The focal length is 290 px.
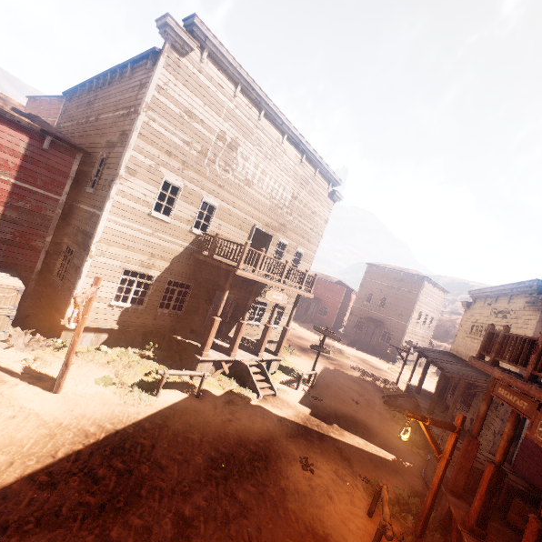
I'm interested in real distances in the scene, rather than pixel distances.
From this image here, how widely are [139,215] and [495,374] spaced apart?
481 inches

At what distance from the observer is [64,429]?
673 centimetres

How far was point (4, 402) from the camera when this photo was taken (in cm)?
686

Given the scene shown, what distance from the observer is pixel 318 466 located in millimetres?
9016

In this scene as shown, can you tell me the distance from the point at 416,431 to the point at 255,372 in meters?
8.84

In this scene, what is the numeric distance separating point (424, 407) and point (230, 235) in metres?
14.4

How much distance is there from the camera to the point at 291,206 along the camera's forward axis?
17.7 m

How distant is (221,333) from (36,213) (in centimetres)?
994

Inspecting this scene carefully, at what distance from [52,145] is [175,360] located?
9.70 m

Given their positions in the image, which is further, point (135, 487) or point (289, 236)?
point (289, 236)

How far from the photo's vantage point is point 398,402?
17839 millimetres

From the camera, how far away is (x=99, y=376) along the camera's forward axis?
9390 millimetres

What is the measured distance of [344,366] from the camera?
24.5 m

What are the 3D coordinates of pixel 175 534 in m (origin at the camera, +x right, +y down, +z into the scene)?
(-1.75, 4.86, 5.31)

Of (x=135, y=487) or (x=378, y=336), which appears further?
(x=378, y=336)

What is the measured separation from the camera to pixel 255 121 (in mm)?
14077

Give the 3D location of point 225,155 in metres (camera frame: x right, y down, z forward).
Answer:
(-2.10, -5.25, 13.28)

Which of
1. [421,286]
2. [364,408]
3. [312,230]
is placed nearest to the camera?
[364,408]

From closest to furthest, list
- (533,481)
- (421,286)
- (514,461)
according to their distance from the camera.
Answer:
1. (533,481)
2. (514,461)
3. (421,286)

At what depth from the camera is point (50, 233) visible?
38.0ft

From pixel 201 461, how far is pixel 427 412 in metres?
13.4

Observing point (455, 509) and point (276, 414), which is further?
point (276, 414)

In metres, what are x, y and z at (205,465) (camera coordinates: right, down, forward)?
(-1.65, 4.92, 7.31)
